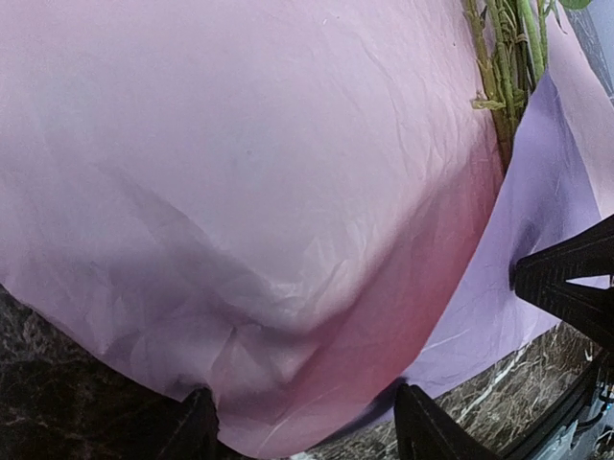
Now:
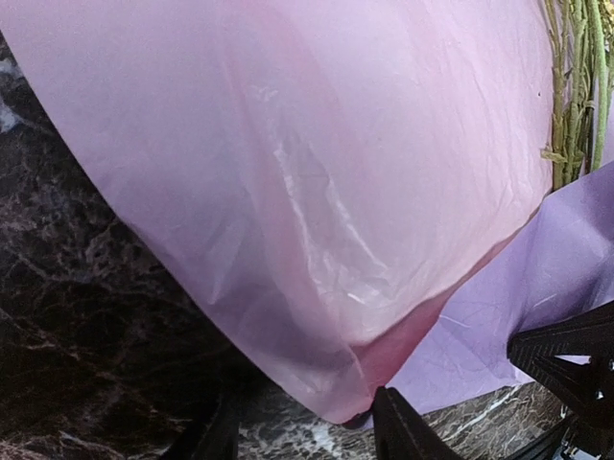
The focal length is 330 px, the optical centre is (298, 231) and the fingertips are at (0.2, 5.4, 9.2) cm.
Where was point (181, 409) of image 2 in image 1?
[147, 456]
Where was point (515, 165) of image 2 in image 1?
[440, 126]
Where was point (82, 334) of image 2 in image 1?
[43, 404]
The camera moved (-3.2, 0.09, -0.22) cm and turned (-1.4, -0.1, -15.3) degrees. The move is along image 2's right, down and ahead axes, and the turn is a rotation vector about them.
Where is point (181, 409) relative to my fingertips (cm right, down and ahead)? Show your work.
Match in image 1: (147, 456)
Lens distortion: too large to triangulate
Estimated depth ≈ 9.0 cm
Right of the camera ≈ -3.7 cm
Down from the camera ≈ 5.7 cm
Offset = (right, down, depth) − fingertips = (-3.7, 5.7, 9.0) − (0.2, 5.4, 9.2) = (-3.9, 0.3, -0.2) cm
Between the fingers? maybe
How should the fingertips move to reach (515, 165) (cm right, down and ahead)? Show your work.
Match in image 1: (440, 126)
Lens distortion: too large to triangulate
Estimated depth ≈ 14.0 cm
Right of the camera ≈ 11.0 cm
Down from the camera ≈ -3.4 cm
Offset = (right, down, depth) − fingertips = (11.0, -3.4, 14.0) − (0.2, 5.4, 9.2) = (10.8, -8.8, 4.8) cm
Between the fingers? no
